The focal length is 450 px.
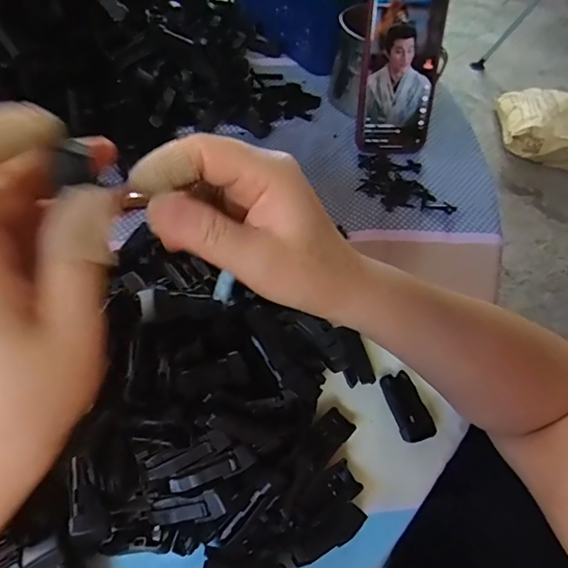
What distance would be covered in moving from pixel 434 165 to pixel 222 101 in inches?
9.09

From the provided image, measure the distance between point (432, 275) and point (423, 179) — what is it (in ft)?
0.401

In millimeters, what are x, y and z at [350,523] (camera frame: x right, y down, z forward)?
(37, 136, 261)

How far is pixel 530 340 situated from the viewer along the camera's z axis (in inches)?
11.20

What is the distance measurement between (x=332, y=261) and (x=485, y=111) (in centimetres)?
244.9

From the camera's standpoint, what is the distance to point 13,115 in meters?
0.144

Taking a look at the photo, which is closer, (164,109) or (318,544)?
(318,544)

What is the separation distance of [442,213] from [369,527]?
28.6 centimetres

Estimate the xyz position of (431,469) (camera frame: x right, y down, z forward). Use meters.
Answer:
(0.095, 0.120, 0.299)

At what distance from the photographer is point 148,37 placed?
41.4cm

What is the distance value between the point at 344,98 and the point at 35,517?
0.493 metres

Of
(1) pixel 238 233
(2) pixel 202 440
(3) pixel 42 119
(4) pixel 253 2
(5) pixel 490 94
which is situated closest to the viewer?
(3) pixel 42 119

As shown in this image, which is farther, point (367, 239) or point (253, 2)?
point (253, 2)

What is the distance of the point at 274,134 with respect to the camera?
0.495 metres

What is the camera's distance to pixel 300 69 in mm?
595

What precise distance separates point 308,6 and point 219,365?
1.579 ft

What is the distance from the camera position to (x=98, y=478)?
0.779ft

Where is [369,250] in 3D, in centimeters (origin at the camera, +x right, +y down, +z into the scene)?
(7.5, -3.0, 40.6)

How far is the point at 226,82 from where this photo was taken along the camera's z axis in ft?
1.576

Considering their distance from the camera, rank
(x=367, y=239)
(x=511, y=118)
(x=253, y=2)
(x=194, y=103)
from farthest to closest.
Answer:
(x=511, y=118), (x=253, y=2), (x=194, y=103), (x=367, y=239)

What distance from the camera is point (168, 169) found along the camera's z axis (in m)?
0.190

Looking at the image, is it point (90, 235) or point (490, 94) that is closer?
point (90, 235)

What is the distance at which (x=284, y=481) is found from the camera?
23.9cm
